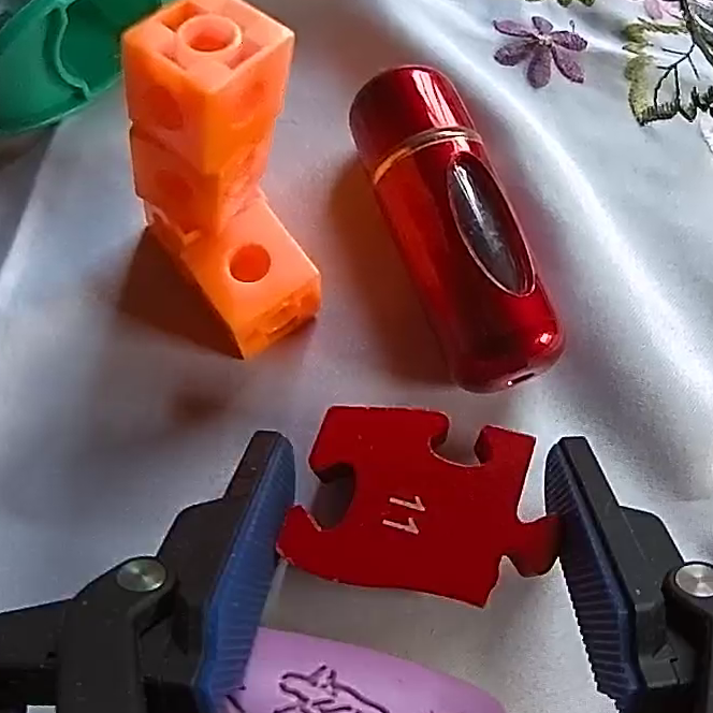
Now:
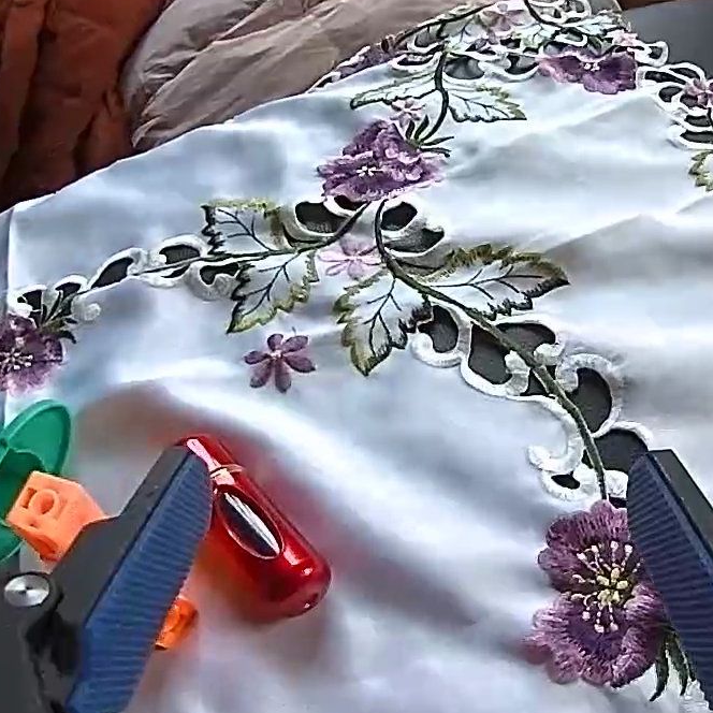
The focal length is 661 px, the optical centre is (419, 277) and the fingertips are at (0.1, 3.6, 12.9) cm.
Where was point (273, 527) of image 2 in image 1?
[516, 252]
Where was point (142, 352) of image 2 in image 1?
out of view
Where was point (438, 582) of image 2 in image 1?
[672, 428]
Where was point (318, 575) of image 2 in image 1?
[552, 348]
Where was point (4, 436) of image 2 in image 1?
out of view
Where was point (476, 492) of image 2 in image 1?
out of view
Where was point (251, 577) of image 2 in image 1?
[458, 310]
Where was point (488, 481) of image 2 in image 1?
out of view
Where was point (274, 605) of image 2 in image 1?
[478, 364]
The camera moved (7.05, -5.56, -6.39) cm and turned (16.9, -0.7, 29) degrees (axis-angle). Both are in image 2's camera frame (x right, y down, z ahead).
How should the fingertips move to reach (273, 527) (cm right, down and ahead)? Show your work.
Match in image 1: (516, 252)
Lens distortion: significant, but it mostly cancels in the depth
Corrected for the turn = (516, 252) rotated by (-16.9, 0.7, -29) degrees = (551, 394)
Disparity in x = 551 - 273 = 278 px
Pixels from centre = 551 - 419 = 132 px
Depth = (focal length * move right - pixels from centre * move ahead) / disparity = (661 * 7.05 - 132 * (-6.39)) / 278 = (4660.05 - (-843.48)) / 278 = 5503.53 / 278 = 19.8 cm
Right of the camera ~ -4.7 cm
Down from the camera ~ 8.0 cm
Offset = (right, down, depth) - fingertips = (-4.7, 8.0, 19.8) - (0.1, 3.6, 12.9) = (-4.8, 4.4, 6.9) cm
Between the fingers? no
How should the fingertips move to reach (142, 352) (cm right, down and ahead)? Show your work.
Match in image 1: out of view, so can't triangulate
Estimated depth ~ 26.6 cm
Right of the camera ~ -11.9 cm
Down from the camera ~ 3.2 cm
Offset = (right, down, depth) - fingertips = (-11.9, 3.2, 26.6) - (0.1, 3.6, 12.9) = (-12.0, -0.4, 13.7) cm
Between the fingers? no
